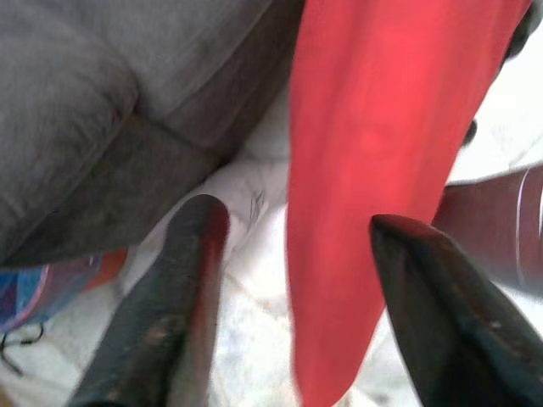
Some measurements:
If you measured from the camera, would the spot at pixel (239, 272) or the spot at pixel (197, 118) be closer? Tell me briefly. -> Going with the spot at pixel (197, 118).
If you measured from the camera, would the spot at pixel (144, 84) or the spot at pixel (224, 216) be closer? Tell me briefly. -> Going with the spot at pixel (224, 216).
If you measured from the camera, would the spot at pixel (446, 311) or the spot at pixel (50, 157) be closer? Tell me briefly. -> Going with the spot at pixel (446, 311).
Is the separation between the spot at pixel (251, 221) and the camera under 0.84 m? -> Yes
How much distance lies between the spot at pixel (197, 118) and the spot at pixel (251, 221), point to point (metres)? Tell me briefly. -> Straight line: 0.235 m.
